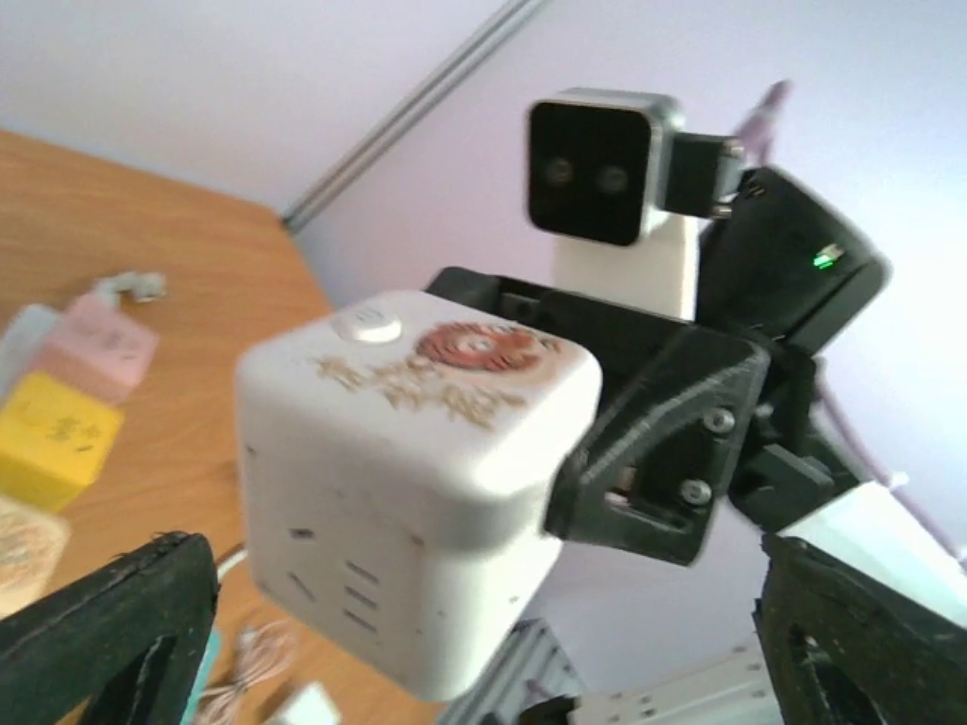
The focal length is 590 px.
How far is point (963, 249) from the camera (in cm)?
65.3
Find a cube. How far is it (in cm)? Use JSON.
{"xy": [401, 470], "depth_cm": 9.1}
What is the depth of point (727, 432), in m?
0.160
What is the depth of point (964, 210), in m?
0.652
